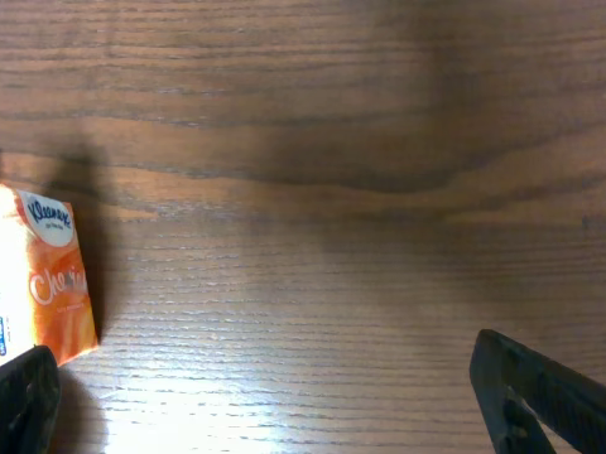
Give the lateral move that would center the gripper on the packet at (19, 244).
3.5in to the left.
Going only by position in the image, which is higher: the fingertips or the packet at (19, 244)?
The packet at (19, 244).
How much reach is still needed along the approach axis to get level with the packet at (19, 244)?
About 2.6in.
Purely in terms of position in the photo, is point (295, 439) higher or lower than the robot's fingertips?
Lower.
